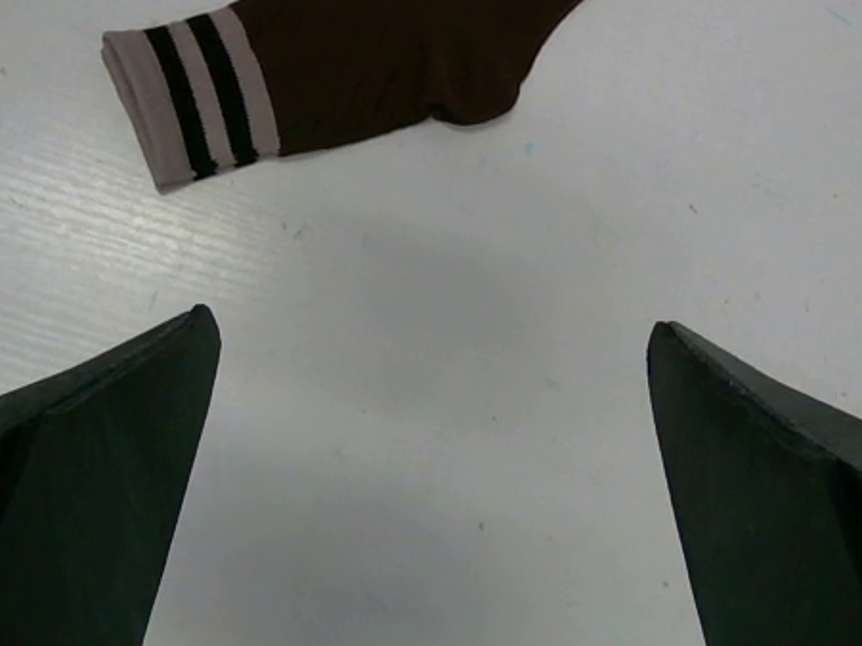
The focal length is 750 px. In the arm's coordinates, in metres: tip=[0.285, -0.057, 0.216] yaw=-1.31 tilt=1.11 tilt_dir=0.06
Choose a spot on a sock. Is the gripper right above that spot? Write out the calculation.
Sock: pixel (346, 58)
Spot straight below the gripper: (288, 363)
Offset right in the picture ≈ 0.018 m
Offset up in the picture ≈ 0.145 m
Picture right, in the arm's axes = (cos(yaw), sin(yaw)) = (cos(-1.31), sin(-1.31)) = (0.258, -0.966)
Picture up, in the arm's axes = (-sin(yaw), cos(yaw)) = (0.966, 0.258)
Move = offset right × picture right + offset up × picture up = 0.018 × (0.258, -0.966) + 0.145 × (0.966, 0.258) = (0.145, 0.020) m
Target = tip + move = (0.285, -0.057) + (0.145, 0.020) = (0.430, -0.037) m
Distance to move = √(0.145² + 0.020²) = 0.146 m
Lined up (within 0.02 m)? 0.146 ≥ 0.02, so no
